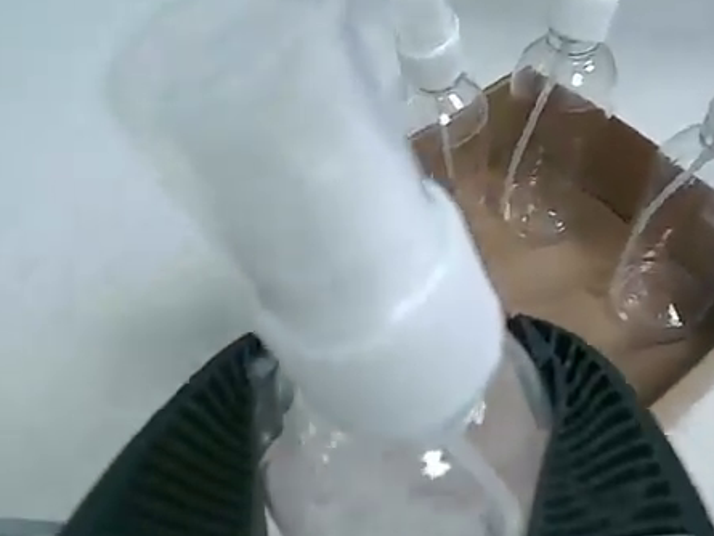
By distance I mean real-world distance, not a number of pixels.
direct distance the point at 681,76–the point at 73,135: 36 centimetres
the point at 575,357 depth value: 12 centimetres
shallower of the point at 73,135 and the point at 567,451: The point at 567,451
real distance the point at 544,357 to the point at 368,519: 4 centimetres
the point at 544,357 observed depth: 12 centimetres
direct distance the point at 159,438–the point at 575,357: 6 centimetres
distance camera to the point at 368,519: 11 centimetres
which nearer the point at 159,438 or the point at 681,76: The point at 159,438
